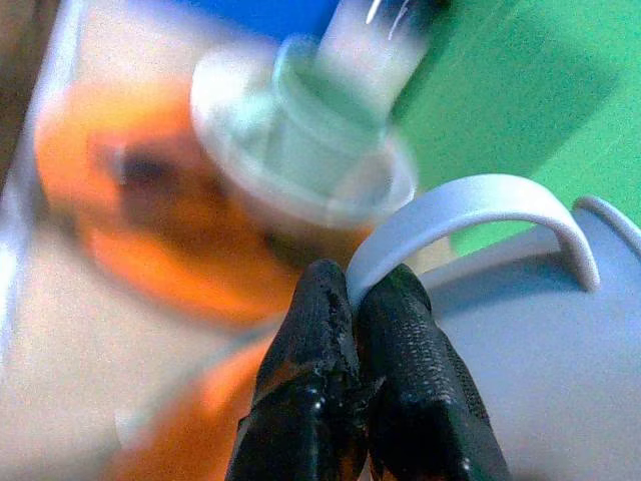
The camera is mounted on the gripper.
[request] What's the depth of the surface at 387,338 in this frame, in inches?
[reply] 2.7 in or so.
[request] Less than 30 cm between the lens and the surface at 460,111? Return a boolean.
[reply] false
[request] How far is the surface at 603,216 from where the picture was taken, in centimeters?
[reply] Maybe 9.0 cm.
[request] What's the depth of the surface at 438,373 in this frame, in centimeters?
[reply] 6.0 cm from the camera.
